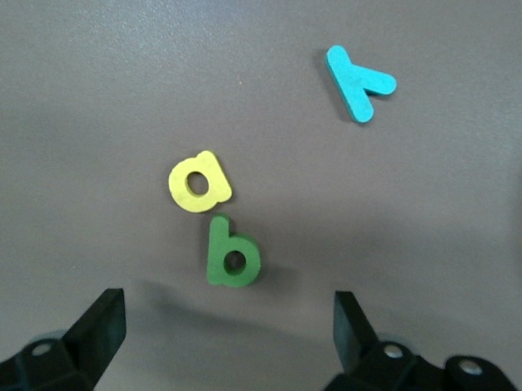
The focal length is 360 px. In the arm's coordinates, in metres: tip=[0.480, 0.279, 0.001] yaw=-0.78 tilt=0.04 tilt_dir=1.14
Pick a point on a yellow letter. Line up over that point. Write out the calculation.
Yellow letter: at (198, 182)
Spot straight below the gripper: (234, 292)
Error right in the picture: about -0.015 m
Error up in the picture: about 0.054 m
Picture right, in the arm's axes = (cos(yaw), sin(yaw)) = (cos(-0.78), sin(-0.78)) = (0.711, -0.703)
Picture up, in the arm's axes = (-sin(yaw), cos(yaw)) = (0.703, 0.711)
Move = error right * picture right + error up * picture up = -0.015 * (0.711, -0.703) + 0.054 * (0.703, 0.711) = (0.027, 0.049) m
New position = tip + move = (0.480, 0.279) + (0.027, 0.049) = (0.507, 0.328) m
Length of the move = sqrt(0.027^2 + 0.049^2) = 0.056 m
Already lined up (within 0.02 m)? 0.056 >= 0.02, so no
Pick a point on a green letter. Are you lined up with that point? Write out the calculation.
Green letter: at (232, 257)
Spot straight below the gripper: (234, 292)
Error right in the picture: about -0.001 m
Error up in the picture: about 0.018 m
Picture right, in the arm's axes = (cos(yaw), sin(yaw)) = (cos(-0.78), sin(-0.78)) = (0.711, -0.703)
Picture up, in the arm's axes = (-sin(yaw), cos(yaw)) = (0.703, 0.711)
Move = error right * picture right + error up * picture up = -0.001 * (0.711, -0.703) + 0.018 * (0.703, 0.711) = (0.012, 0.014) m
New position = tip + move = (0.480, 0.279) + (0.012, 0.014) = (0.492, 0.293) m
Length of the move = sqrt(0.012^2 + 0.014^2) = 0.018 m
Lined up (within 0.02 m)? 0.018 < 0.02, so yes
